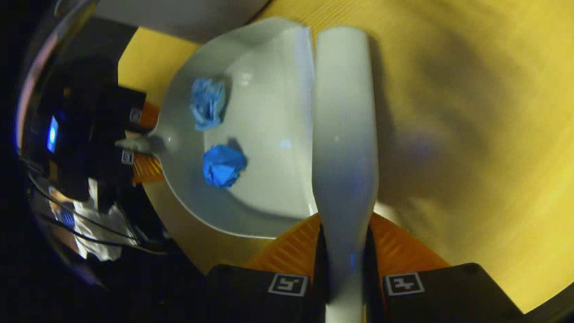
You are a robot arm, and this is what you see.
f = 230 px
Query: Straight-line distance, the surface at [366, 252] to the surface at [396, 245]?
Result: 1.6 centimeters
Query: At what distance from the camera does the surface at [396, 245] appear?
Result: 9.3 centimeters
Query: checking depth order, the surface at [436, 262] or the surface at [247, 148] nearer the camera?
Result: the surface at [436, 262]
